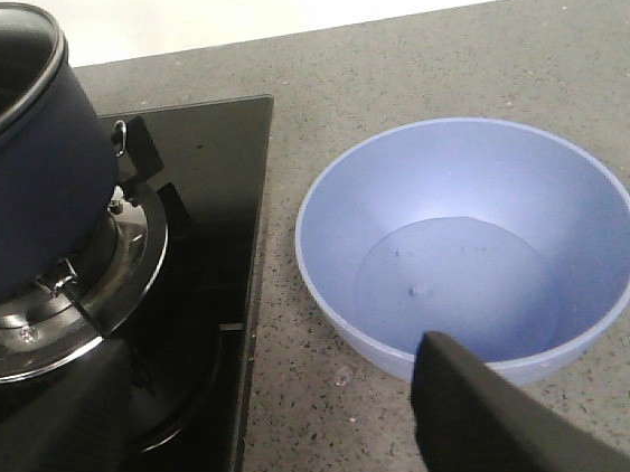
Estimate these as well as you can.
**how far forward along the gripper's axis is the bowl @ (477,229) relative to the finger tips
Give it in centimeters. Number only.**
20.8

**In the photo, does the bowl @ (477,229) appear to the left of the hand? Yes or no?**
no

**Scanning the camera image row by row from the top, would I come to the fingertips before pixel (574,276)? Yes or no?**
no

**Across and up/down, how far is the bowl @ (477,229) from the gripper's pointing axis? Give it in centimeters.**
right by 12.3, down by 4.7

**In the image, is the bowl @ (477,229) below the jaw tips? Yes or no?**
no

